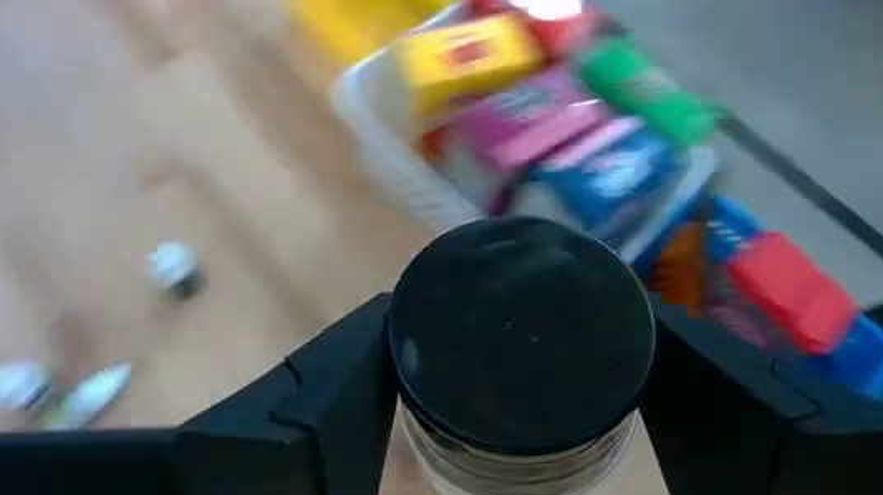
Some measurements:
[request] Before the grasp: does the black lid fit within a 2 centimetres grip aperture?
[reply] No
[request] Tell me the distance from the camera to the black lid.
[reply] Looks like 8.8 centimetres.
